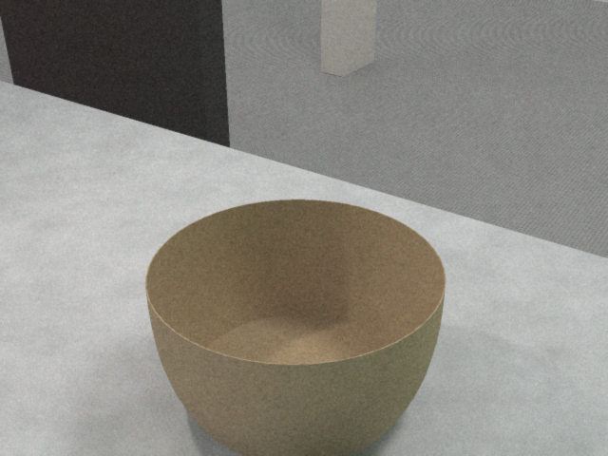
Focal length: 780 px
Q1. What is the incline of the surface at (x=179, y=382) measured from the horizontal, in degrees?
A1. 81

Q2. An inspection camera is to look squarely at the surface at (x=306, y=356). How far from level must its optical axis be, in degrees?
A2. 90

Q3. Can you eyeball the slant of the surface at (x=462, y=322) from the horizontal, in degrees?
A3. 0

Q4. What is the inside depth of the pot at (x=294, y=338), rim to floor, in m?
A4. 0.12

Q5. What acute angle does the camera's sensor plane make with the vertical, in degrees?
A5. 30

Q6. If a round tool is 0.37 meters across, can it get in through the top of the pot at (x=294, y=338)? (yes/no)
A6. No

